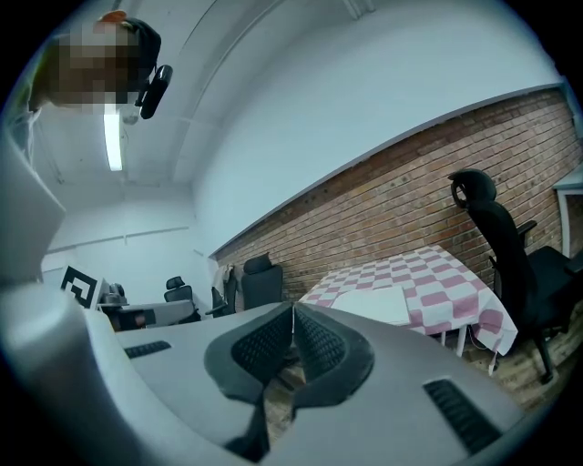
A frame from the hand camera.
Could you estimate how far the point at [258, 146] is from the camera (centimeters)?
The distance from the camera to the point at [258, 146] is 121.7 cm.
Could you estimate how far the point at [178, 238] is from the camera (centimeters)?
The distance from the camera to the point at [178, 238] is 225.9 cm.
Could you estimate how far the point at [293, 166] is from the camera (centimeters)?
The distance from the camera to the point at [293, 166] is 101.7 cm.
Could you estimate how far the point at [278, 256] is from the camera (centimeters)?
The distance from the camera to the point at [278, 256] is 144.9 cm.
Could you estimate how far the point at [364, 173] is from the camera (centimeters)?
The distance from the camera to the point at [364, 173] is 84.0 cm.
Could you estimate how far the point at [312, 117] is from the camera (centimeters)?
The distance from the camera to the point at [312, 117] is 84.9 cm.
